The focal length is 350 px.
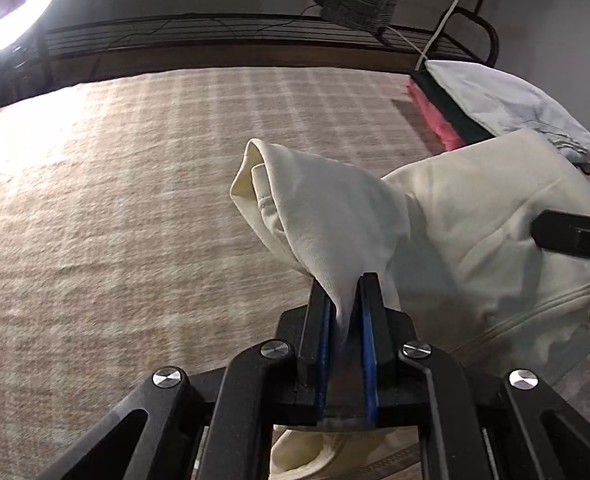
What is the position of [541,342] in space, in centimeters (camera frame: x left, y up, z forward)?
(-12.7, -6.0, 14.6)

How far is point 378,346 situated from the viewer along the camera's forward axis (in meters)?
0.087

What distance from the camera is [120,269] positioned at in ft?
0.809

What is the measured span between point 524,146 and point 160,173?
0.301 meters

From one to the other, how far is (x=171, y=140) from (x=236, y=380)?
32.4 cm

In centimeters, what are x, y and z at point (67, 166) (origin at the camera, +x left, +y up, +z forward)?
(24.4, 6.8, 30.6)

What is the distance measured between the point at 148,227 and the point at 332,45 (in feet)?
2.667

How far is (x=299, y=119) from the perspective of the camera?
39.0cm

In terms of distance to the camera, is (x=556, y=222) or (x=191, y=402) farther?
(x=556, y=222)

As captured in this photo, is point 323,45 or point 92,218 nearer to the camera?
point 92,218

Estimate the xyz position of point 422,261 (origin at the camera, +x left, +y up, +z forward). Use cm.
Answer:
(-5.8, -1.1, 15.4)

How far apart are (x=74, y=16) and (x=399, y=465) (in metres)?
1.630

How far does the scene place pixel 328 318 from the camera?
103 mm

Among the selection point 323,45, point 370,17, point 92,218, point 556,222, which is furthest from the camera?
point 323,45

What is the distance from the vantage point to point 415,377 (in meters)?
0.077

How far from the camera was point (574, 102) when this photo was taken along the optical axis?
0.863 m

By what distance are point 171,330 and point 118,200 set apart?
0.139 meters

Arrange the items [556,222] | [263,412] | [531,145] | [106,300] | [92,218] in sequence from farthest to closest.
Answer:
[92,218] → [106,300] → [531,145] → [556,222] → [263,412]

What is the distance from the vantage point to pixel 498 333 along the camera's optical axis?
0.484 ft

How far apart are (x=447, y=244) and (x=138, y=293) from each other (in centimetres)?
20.8

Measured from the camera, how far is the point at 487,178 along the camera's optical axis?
0.162 m

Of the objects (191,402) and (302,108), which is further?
(302,108)

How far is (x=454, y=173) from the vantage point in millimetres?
171
